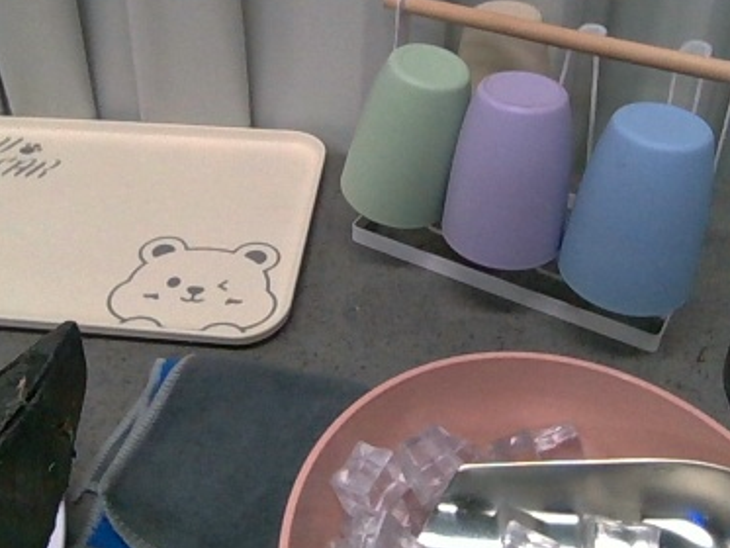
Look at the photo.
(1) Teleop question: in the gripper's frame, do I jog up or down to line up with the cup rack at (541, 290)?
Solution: Down.
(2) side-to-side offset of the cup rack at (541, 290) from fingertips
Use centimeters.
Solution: Right: 13.5 centimeters.
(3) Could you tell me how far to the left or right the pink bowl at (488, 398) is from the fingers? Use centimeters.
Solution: Right: 6.6 centimeters.
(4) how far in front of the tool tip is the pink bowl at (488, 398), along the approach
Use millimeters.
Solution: 182 millimeters.
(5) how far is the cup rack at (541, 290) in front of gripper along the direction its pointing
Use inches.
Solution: 13.2 inches.
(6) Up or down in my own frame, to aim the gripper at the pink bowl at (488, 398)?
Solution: Down.
